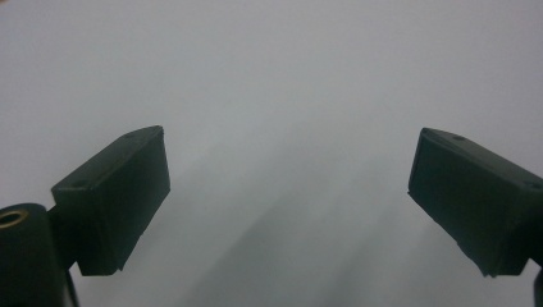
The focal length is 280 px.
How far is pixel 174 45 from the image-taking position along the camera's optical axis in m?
0.21

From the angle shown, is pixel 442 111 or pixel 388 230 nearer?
pixel 388 230

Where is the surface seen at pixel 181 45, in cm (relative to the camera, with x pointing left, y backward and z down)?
(6.8, -20.7, -8.1)

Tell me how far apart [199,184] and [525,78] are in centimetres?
20.9

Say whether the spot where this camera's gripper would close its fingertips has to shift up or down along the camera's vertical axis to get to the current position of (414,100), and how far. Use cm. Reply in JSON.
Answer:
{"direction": "up", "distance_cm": 2.7}

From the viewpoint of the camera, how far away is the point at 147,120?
6.56 inches

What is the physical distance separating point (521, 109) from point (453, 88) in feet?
0.12

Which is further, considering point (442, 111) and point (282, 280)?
point (442, 111)

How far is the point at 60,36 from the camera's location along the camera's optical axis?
227mm

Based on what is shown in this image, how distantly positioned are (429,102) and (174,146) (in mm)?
151

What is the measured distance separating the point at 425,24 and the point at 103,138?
236 mm

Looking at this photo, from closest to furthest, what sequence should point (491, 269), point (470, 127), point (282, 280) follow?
point (491, 269)
point (282, 280)
point (470, 127)

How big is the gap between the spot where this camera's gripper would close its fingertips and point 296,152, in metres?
0.04

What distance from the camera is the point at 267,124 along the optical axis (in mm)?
159

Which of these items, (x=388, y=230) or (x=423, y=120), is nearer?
(x=388, y=230)

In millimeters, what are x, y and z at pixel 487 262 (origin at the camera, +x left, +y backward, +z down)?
(-53, -68, 27)

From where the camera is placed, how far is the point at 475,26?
0.20 metres

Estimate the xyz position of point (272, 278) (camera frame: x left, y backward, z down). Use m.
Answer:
(0.000, -0.125, 0.056)

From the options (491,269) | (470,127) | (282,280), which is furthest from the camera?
(470,127)

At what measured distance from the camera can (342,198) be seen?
13.3 centimetres

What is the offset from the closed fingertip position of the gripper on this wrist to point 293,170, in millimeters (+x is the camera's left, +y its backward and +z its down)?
(-7, -34, 13)

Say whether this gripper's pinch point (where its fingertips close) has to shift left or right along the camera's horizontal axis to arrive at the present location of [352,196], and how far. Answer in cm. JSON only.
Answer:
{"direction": "right", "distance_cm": 3.4}

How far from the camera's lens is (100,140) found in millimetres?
162

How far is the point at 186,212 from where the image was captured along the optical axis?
0.14 metres

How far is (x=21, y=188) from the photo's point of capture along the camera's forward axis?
0.483 feet

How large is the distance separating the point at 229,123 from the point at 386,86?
0.10 m
